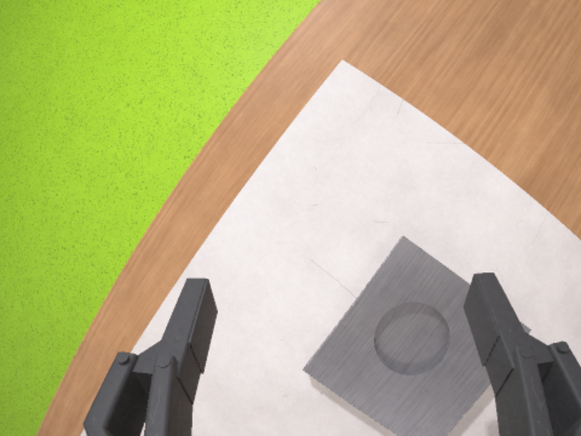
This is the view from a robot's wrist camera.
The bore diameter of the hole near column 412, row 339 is 0.043 m.
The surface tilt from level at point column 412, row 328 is 0°.
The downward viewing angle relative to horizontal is 76°.
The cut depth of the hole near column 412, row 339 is 0.006 m.
